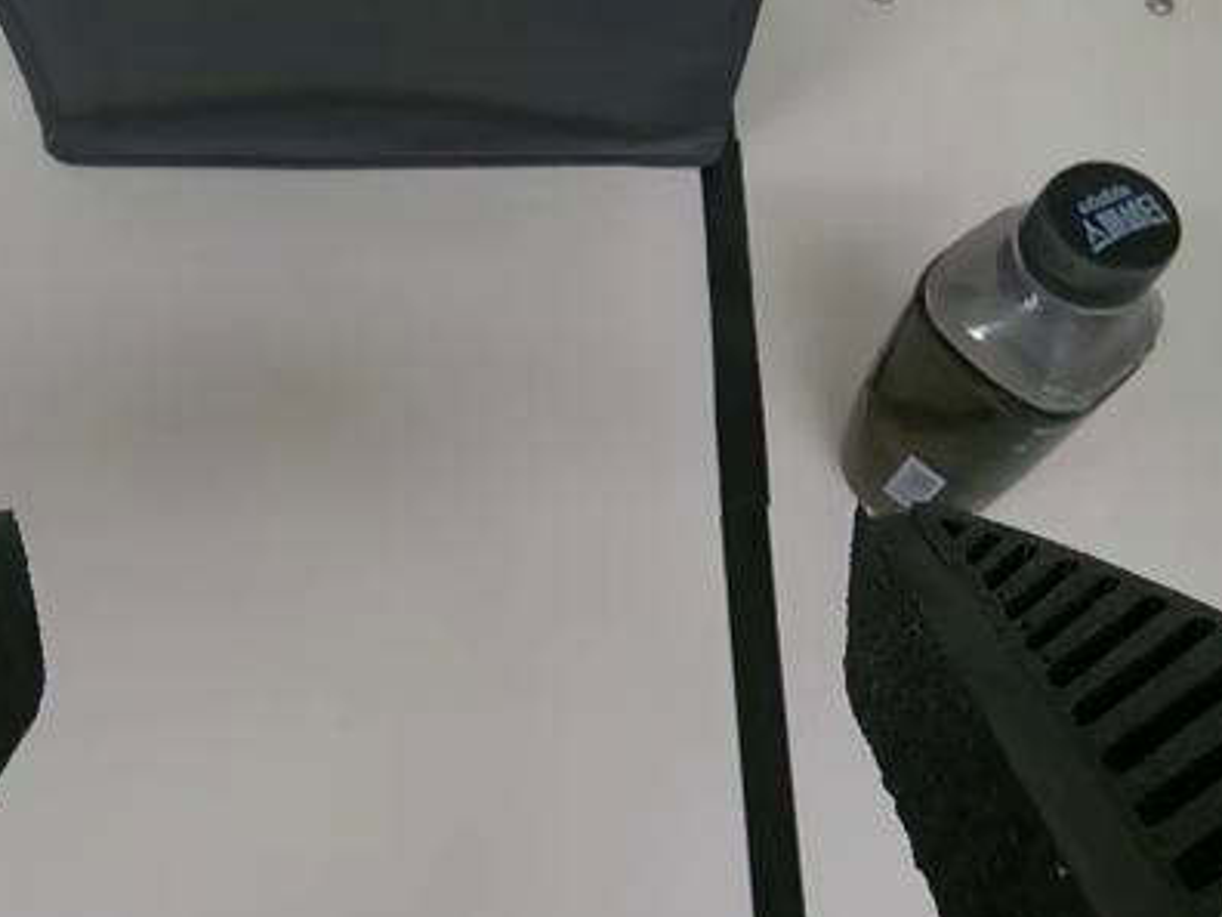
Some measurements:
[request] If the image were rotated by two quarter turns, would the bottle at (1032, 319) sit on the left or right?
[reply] left
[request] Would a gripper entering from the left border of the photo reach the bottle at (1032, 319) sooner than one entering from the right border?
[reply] no
